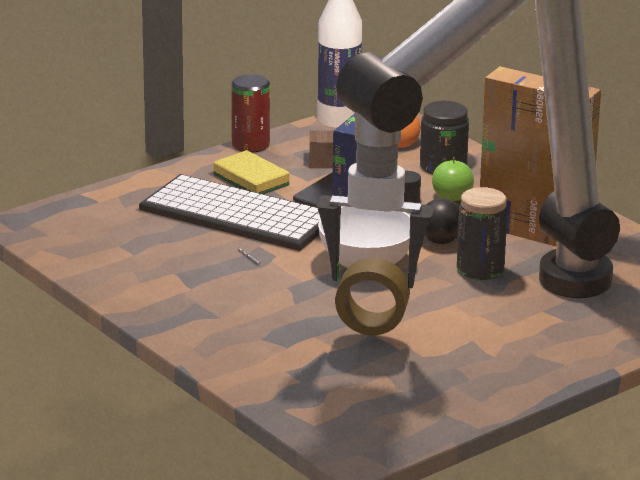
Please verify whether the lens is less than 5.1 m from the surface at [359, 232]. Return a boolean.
true
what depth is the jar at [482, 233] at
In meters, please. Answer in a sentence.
The photo places the jar at [482, 233] at a depth of 3.58 m.
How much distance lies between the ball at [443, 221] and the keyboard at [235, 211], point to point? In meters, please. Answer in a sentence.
The distance from the ball at [443, 221] to the keyboard at [235, 211] is 0.35 m.
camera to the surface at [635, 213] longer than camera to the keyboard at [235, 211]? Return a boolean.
true
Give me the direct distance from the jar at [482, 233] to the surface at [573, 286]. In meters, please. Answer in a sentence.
A string stretched from the jar at [482, 233] to the surface at [573, 286] would measure 0.16 m.
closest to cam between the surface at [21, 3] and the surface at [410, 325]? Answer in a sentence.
Checking the surface at [21, 3] against the surface at [410, 325], the one with less depth is the surface at [410, 325].
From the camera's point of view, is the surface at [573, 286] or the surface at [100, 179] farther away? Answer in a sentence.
Comparing the surface at [100, 179] with the surface at [573, 286], the object at greater depth is the surface at [100, 179].
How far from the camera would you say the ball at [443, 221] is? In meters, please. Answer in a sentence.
The ball at [443, 221] is at a depth of 3.69 m.
